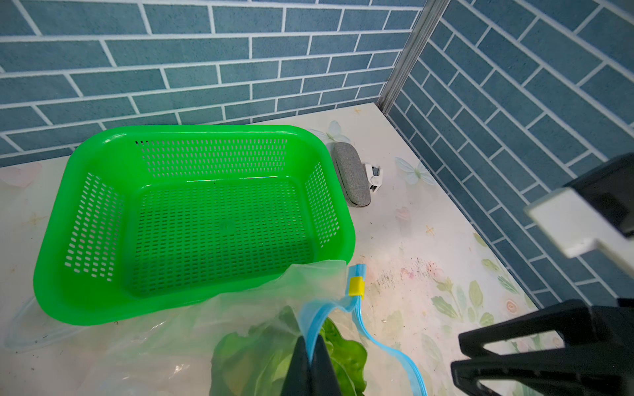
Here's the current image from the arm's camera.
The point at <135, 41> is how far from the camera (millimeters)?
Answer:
327 millimeters.
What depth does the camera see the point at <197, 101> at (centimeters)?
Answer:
43.7 centimeters.
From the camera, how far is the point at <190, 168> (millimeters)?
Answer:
395 millimeters.
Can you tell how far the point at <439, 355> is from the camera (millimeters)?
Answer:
368 millimeters.
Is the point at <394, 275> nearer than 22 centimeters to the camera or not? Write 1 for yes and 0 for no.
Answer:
0
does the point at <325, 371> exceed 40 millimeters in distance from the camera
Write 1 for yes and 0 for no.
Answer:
1
